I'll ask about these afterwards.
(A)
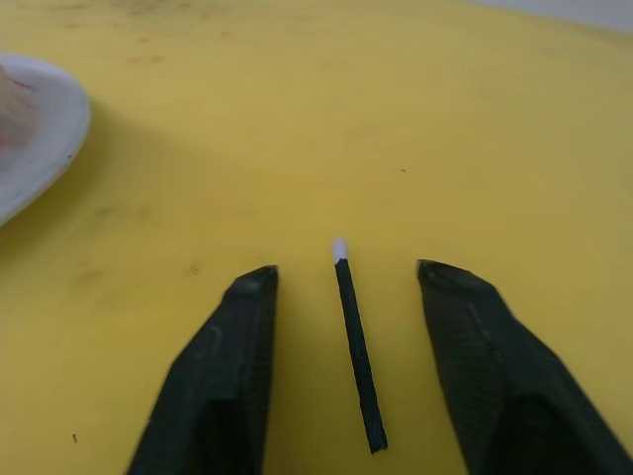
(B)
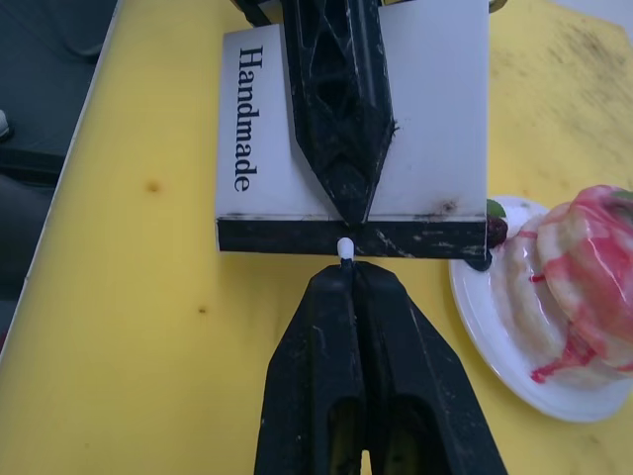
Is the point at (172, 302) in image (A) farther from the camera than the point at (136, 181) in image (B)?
nope

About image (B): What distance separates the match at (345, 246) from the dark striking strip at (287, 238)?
21 millimeters

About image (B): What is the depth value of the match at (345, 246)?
108 millimeters

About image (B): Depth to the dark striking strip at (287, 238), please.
120 millimeters

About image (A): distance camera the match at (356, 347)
94 millimeters

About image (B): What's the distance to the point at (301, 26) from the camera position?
107 millimeters

